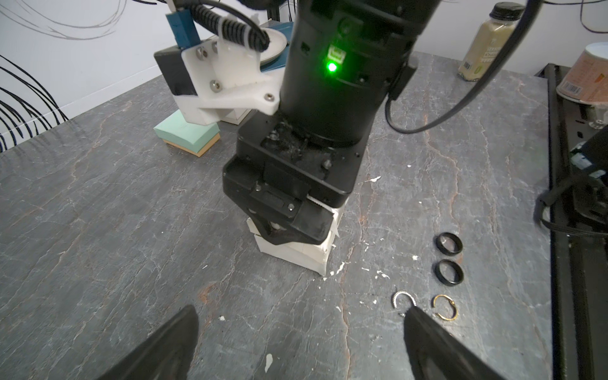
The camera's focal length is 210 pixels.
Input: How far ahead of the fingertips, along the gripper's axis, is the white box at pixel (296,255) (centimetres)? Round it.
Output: 9 cm
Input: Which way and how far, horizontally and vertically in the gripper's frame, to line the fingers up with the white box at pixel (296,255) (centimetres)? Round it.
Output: 1 cm to the left; 6 cm down
